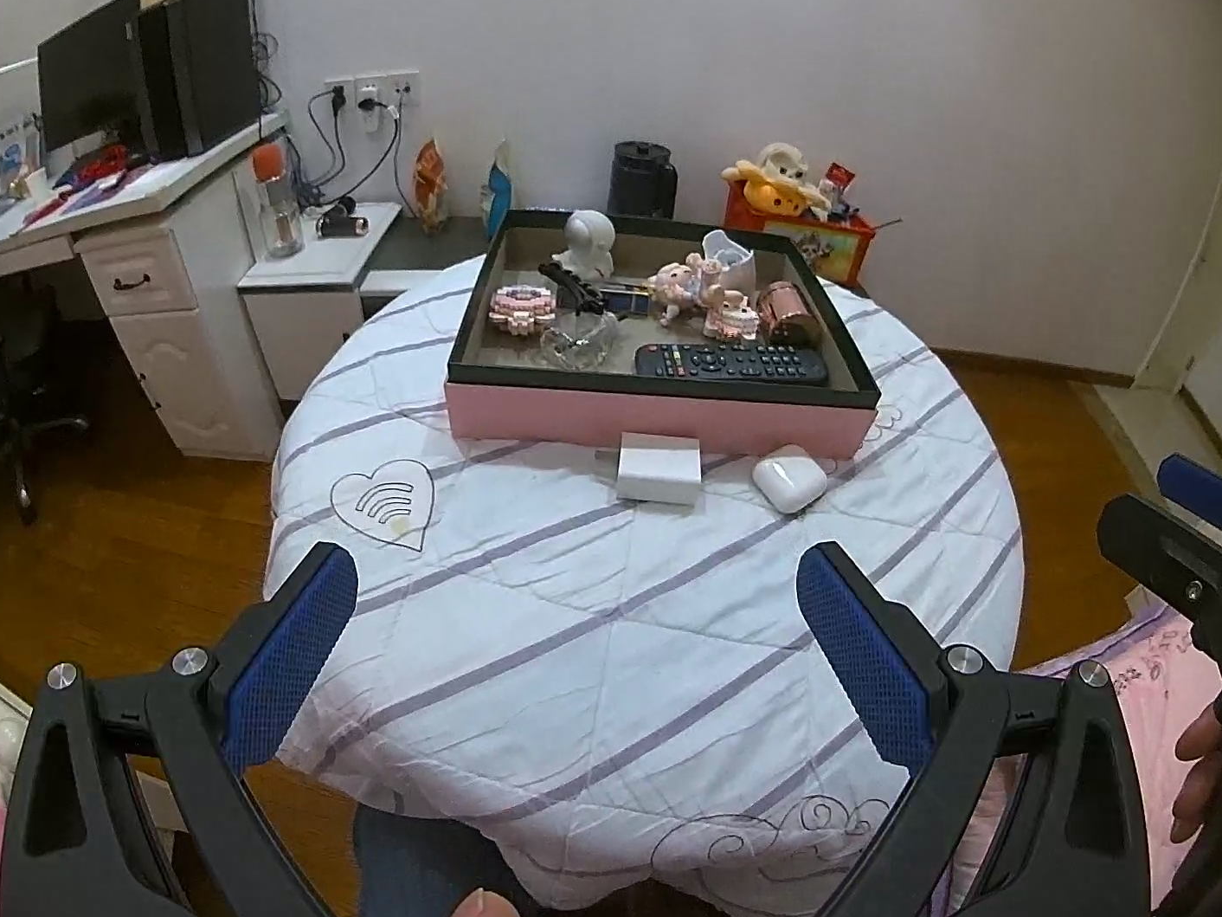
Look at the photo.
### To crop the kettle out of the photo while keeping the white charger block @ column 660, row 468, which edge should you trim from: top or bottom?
Top.

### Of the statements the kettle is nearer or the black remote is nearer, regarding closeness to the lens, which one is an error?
The kettle is nearer.

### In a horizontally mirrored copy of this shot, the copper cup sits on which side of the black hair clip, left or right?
Left.

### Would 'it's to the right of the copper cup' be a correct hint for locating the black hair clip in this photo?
No.

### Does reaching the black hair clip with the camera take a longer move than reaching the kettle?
No.

